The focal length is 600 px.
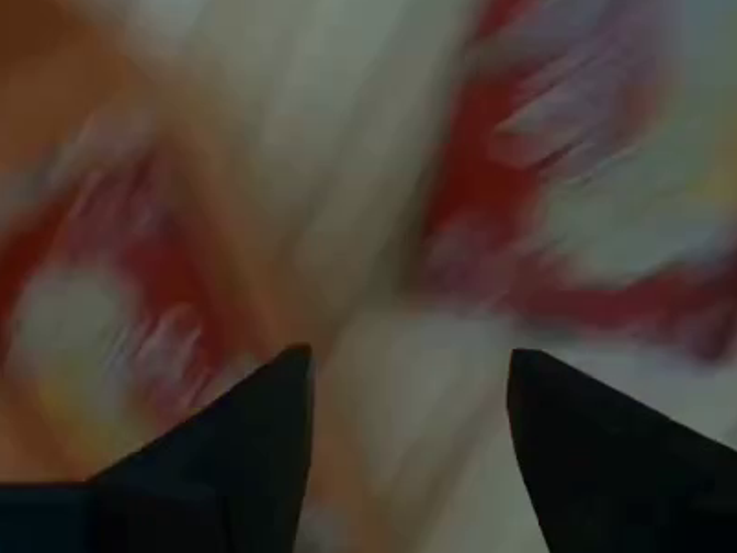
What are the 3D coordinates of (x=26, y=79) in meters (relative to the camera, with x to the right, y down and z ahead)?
(-0.120, -0.069, 0.206)

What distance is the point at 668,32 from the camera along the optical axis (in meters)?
0.189

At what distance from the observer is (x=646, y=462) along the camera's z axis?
0.065 metres

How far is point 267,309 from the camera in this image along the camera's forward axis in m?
0.211

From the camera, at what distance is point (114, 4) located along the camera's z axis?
0.203 m

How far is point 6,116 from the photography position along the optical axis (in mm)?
209

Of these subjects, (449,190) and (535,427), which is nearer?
(535,427)

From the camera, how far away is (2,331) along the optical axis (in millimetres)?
218

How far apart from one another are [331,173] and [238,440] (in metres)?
0.145

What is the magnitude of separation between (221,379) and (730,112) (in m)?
0.192

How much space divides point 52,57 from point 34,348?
104 millimetres

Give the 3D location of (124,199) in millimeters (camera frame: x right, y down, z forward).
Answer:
(-85, -27, 207)

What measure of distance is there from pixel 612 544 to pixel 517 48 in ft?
0.533

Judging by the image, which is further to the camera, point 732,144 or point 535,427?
point 732,144

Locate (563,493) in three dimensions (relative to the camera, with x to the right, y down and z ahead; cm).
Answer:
(2.7, 3.1, 8.4)

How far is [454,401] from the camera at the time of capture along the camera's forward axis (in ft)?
0.689

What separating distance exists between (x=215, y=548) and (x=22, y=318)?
0.648 feet

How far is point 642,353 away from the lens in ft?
0.665

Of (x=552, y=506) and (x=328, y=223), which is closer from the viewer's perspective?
(x=552, y=506)

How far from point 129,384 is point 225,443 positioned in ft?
0.538

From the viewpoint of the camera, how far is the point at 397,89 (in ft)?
0.651
